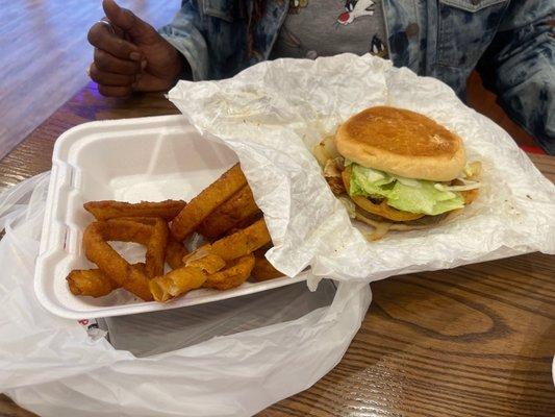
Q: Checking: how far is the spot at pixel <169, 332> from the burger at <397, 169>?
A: That's roughly 220 mm.
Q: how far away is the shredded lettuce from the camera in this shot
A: I'd say 575 mm.
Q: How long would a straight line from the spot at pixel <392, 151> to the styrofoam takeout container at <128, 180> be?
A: About 235 mm apart.
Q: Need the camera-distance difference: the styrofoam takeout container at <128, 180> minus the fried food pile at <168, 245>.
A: by 92 mm
